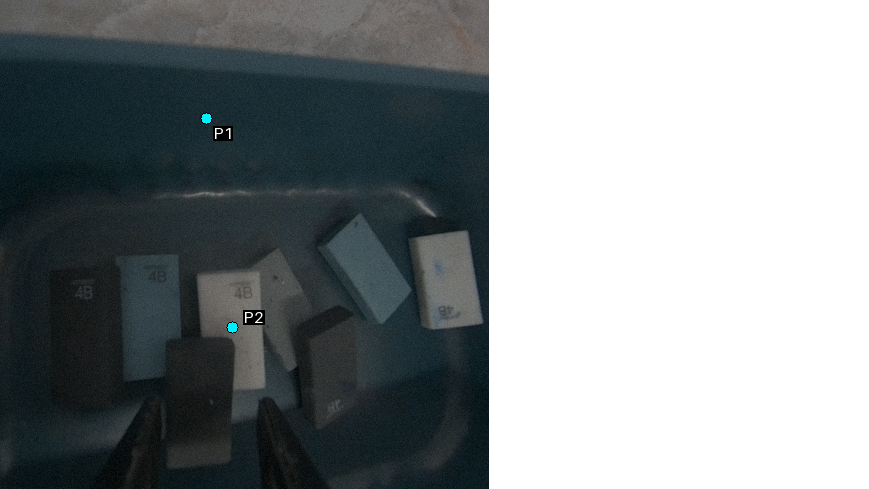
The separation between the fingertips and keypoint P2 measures 2.7 cm.
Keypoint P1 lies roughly 8.5 cm from the fingertips.
